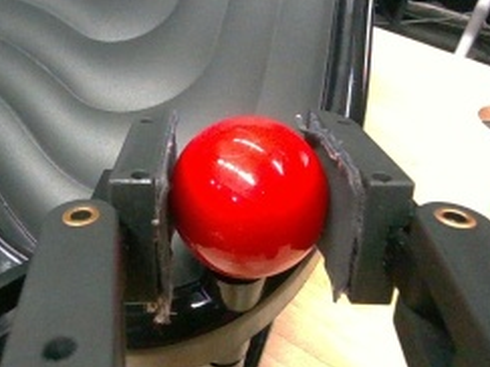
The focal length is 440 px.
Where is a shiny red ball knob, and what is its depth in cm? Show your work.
Pixel: (249, 196)
Opposite edges: (205, 129), (294, 265)
Size in pixels = √((294 - 205)² + (265 - 129)²) = 163 px
Real size ≈ 3.2 cm
Depth = focal length × real size / size in pixels = 440 × 3.2 / 163 = 8.6 cm
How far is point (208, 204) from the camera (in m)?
0.081
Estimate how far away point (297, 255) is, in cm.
8.4
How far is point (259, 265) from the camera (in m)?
0.081
